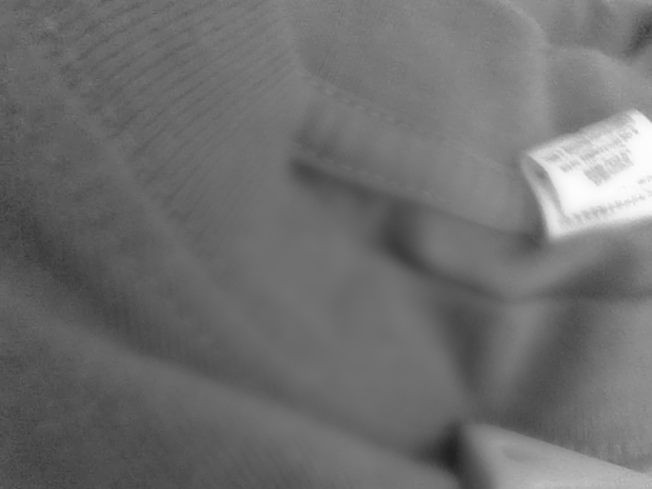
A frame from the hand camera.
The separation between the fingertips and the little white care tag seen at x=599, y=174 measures 2.7 inches.
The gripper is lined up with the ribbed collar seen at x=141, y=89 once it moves 1.0 inches to the left and 2.3 inches up.
